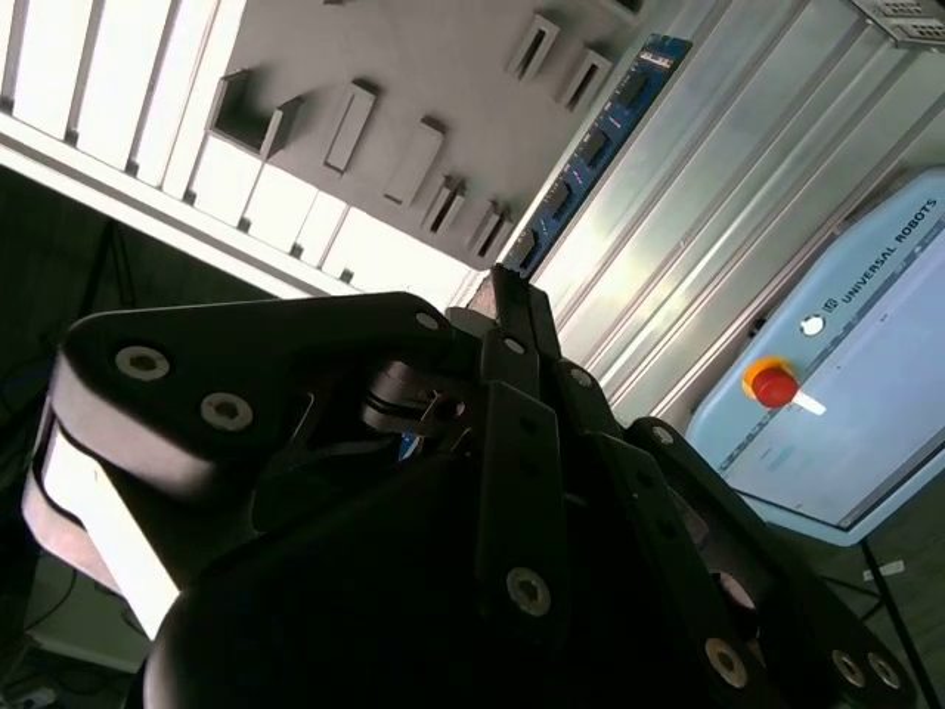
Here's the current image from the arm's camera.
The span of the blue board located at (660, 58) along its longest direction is 3.2 in.
